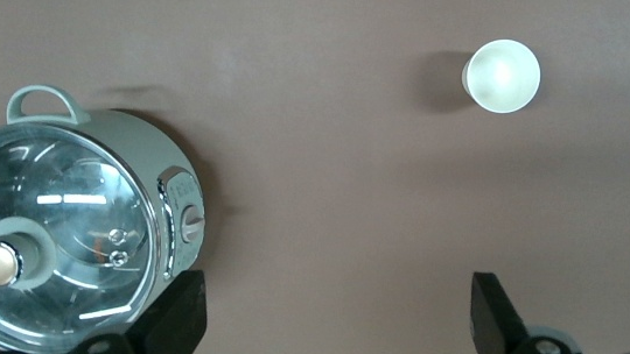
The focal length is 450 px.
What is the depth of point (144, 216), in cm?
45.6
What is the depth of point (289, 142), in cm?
57.0
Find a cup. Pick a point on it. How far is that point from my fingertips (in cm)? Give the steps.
Where the fingertips would meet: pixel (338, 296), depth ≈ 16.4 cm
Cup: pixel (501, 75), depth ≈ 50.9 cm
Forward = object depth - fingertip depth = 50.9 - 16.4 = 34.5 cm
Right of the fingertips ≈ 16.2 cm
Down from the fingertips ≈ -12.0 cm
Distance = √(forward² + right² + down²) = √(34.5² + 16.2² + (-12.0)²) = 40.0 cm
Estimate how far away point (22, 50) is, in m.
0.566
